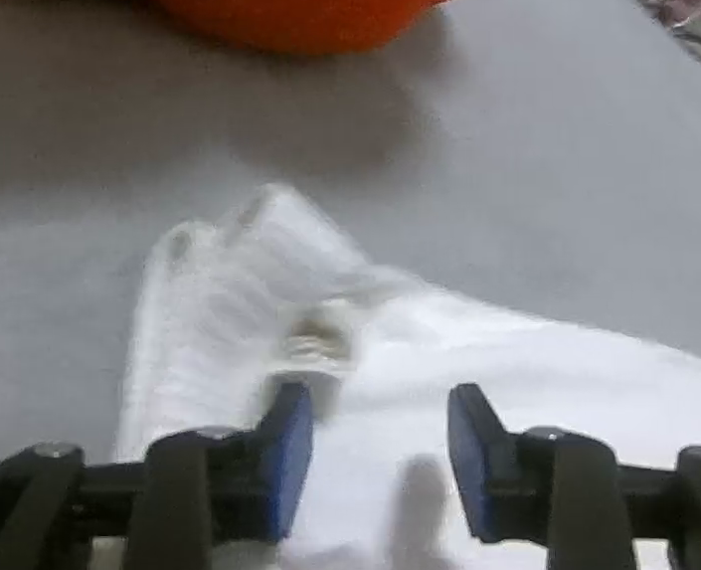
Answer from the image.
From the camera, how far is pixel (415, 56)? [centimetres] approximately 33.7 centimetres
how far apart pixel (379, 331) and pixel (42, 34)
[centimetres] approximately 14.1 centimetres
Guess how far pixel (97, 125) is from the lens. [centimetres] approximately 20.2 centimetres
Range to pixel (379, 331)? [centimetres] approximately 19.4 centimetres
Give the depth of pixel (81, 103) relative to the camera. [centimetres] approximately 20.4 centimetres
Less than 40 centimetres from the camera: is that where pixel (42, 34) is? yep
